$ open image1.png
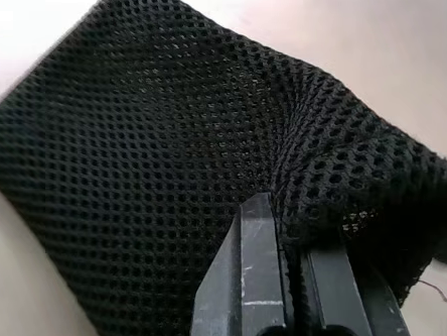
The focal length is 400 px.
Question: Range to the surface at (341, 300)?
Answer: approximately 0.06 m

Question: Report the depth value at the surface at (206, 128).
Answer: approximately 0.13 m

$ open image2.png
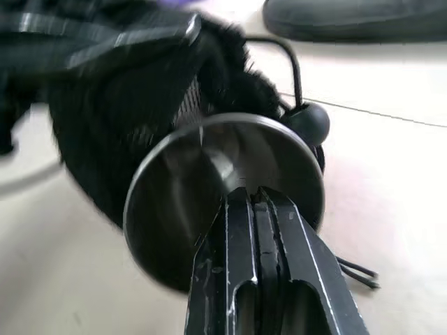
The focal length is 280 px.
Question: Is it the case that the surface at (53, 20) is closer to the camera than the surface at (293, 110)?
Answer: yes

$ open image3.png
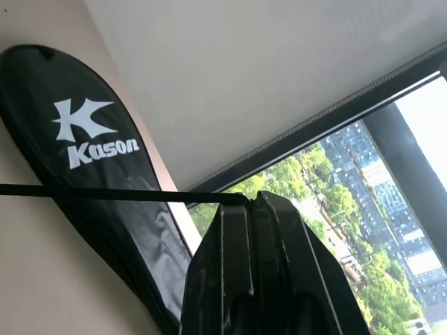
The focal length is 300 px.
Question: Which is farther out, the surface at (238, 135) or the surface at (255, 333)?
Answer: the surface at (238, 135)

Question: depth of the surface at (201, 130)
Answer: approximately 0.86 m

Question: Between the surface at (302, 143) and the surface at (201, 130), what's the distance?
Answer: approximately 0.29 m

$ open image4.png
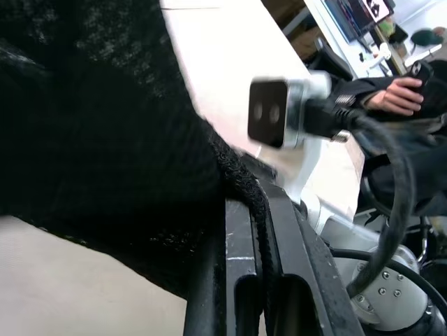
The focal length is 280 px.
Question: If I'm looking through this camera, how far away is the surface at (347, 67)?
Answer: approximately 1.16 m

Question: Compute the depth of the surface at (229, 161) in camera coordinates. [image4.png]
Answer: approximately 0.07 m

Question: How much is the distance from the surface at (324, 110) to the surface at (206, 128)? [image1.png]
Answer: approximately 0.05 m

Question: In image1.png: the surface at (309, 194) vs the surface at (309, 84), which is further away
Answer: the surface at (309, 84)

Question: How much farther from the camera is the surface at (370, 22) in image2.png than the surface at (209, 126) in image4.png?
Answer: 0.18 m

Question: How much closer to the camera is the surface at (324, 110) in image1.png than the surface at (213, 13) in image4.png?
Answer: 0.31 m

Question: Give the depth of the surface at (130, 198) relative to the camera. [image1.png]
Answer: approximately 0.12 m

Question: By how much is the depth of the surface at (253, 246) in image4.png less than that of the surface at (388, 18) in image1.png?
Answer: 0.14 m

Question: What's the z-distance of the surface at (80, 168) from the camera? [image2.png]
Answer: approximately 0.09 m

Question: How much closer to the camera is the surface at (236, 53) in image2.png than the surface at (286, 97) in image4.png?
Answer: 0.04 m

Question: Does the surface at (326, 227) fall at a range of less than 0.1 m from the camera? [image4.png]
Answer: no

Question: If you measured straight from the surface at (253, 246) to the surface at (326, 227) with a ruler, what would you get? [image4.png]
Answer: approximately 0.15 m

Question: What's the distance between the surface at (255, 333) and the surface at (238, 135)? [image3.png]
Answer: approximately 0.81 m

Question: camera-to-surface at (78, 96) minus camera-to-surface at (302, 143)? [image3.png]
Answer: approximately -0.39 m

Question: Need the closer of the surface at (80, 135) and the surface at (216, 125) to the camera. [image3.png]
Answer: the surface at (80, 135)

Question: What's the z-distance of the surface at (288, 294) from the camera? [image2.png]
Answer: approximately 0.06 m

